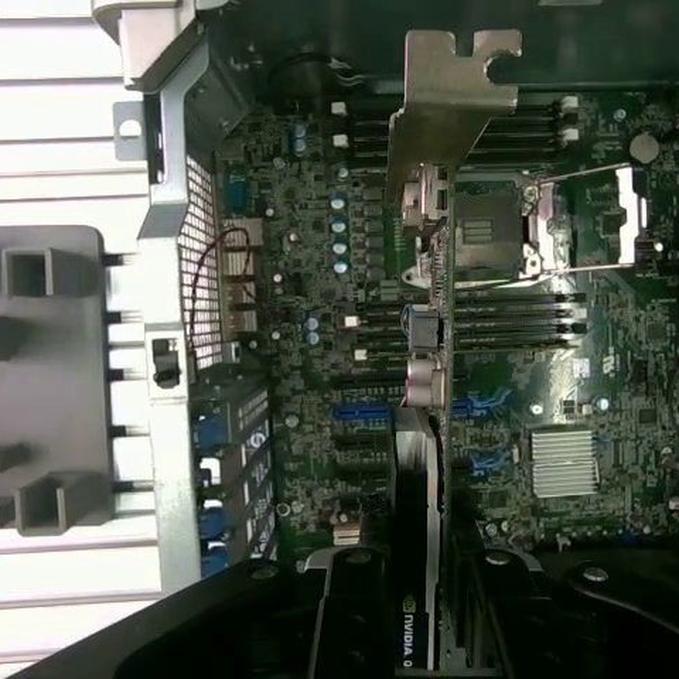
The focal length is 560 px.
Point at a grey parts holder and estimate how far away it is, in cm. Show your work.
Pixel: (27, 463)
Endpoints: (26, 227), (26, 535)
Size in the image = 535 - 227 = 308 px
Real size ≈ 20.3 cm
Distance = focal length · real size / size in the image = 560 · 20.3 / 308 = 36.9 cm
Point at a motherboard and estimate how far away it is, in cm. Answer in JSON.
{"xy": [567, 410], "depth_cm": 37.7}
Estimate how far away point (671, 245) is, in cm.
37.5
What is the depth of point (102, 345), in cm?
38.0
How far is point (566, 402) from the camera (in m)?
0.38
